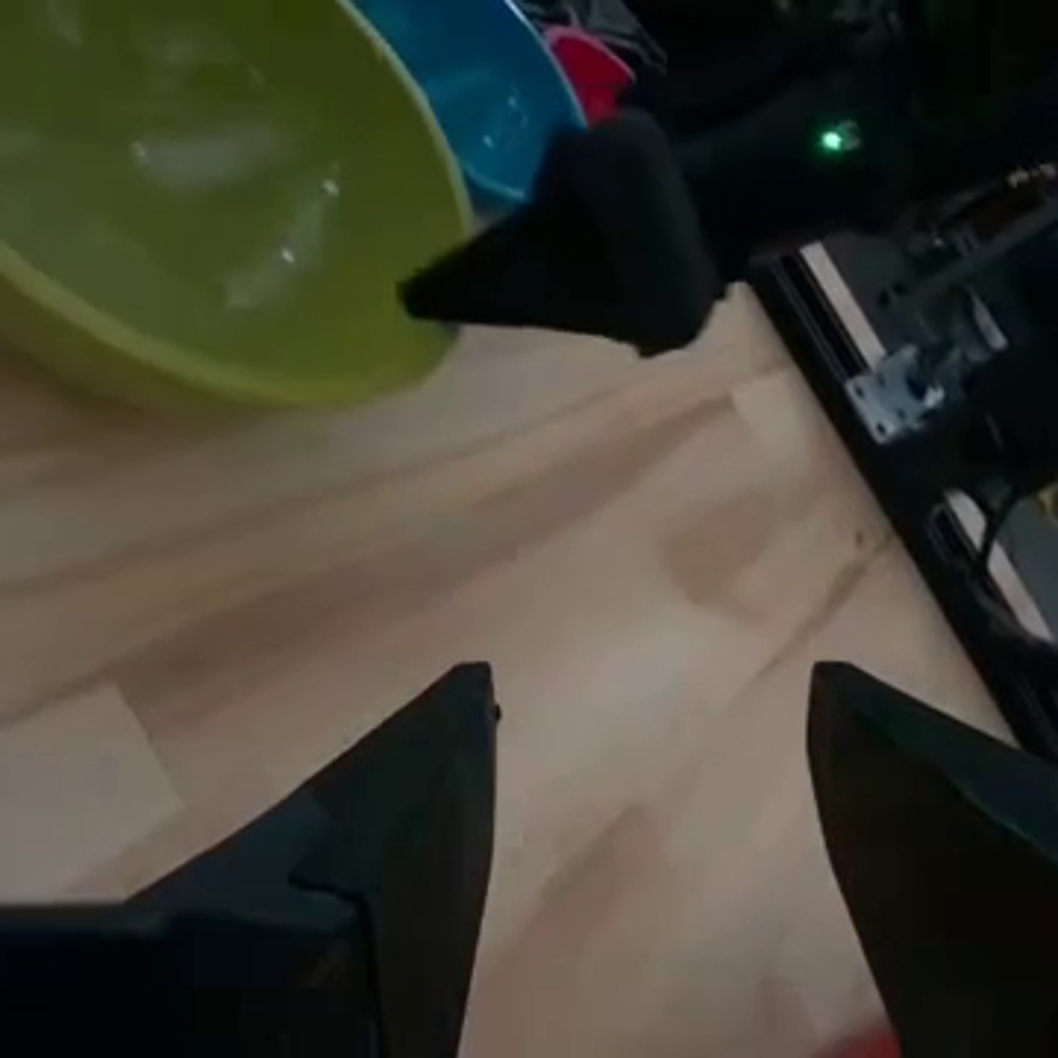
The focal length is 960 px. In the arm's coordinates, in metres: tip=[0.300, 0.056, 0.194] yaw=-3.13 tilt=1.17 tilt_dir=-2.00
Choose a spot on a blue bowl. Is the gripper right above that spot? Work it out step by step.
Blue bowl: pixel (468, 45)
Where the gripper would land: (24, 974)
Offset right in the image ≈ 0.044 m
Offset up in the image ≈ 0.404 m
Image right, in the arm's axes = (cos(yaw), sin(yaw)) = (cos(-3.13), sin(-3.13)) = (-1.000, -0.012)
Image up, in the arm's axes = (-sin(yaw), cos(yaw)) = (0.012, -1.000)
Move = offset right × image right + offset up × image up = 0.044 × (-1.000, -0.012) + 0.404 × (0.012, -1.000) = (-0.039, -0.405) m
Target = tip + move = (0.300, 0.056) + (-0.039, -0.405) = (0.261, -0.349) m
Distance to move = √((-0.039)² + (-0.405)²) = 0.407 m
Lined up (within 0.02 m)? 0.407 ≥ 0.02, so no
